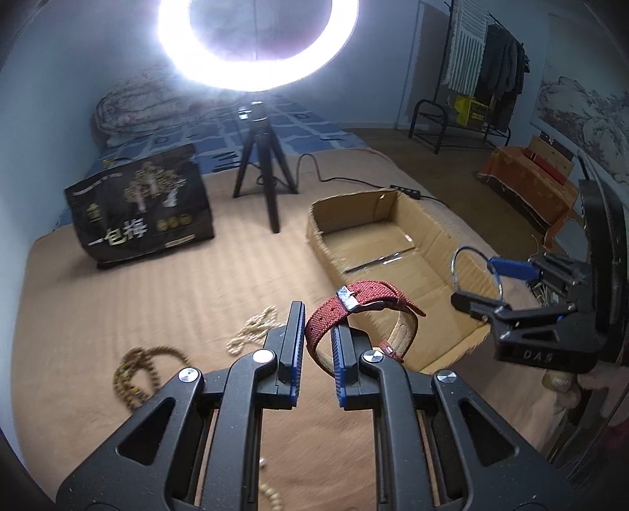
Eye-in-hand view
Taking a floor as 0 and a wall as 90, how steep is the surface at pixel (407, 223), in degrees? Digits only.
82

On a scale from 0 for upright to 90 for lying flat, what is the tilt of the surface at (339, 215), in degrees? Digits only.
7

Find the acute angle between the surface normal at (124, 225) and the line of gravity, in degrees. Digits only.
72

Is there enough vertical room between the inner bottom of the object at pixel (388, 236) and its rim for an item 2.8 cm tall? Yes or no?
Yes.

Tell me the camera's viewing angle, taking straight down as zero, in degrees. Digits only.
43

